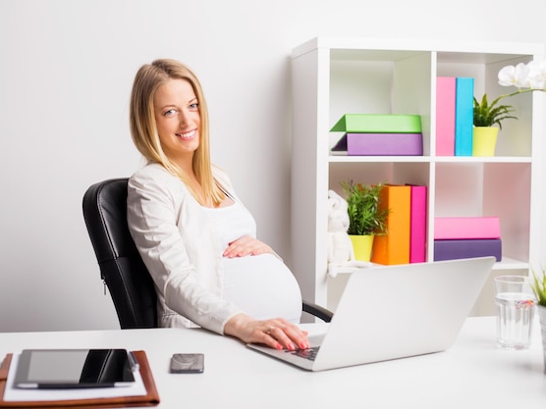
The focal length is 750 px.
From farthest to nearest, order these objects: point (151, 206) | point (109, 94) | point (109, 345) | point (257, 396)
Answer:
point (109, 94) → point (151, 206) → point (109, 345) → point (257, 396)

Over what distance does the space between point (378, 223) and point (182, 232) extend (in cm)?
108

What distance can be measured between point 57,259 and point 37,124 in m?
0.52

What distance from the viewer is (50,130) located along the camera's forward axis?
2811 millimetres

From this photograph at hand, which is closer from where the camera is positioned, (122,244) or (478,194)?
(122,244)

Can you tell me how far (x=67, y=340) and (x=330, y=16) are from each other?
2.00 meters

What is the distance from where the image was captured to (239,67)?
117 inches

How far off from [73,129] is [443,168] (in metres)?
1.53

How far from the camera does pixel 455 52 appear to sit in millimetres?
2797

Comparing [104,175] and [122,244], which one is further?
[104,175]

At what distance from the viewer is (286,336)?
1.41m

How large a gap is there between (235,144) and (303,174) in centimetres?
32

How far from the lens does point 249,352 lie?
1.40 m

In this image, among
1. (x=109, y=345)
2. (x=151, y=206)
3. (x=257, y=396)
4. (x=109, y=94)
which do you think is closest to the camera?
(x=257, y=396)

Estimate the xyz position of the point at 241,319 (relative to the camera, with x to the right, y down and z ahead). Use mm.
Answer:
(-65, 233, 1526)

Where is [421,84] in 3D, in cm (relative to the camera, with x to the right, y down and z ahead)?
(56, -45, 285)

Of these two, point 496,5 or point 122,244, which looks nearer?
point 122,244

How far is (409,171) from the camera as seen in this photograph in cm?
299

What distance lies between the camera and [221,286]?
6.67 ft

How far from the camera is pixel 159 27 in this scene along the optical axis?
2.88 metres

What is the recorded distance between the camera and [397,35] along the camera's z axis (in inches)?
123

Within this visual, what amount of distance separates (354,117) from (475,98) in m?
0.66

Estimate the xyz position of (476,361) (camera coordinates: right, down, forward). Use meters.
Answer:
(0.37, 0.29, 1.37)
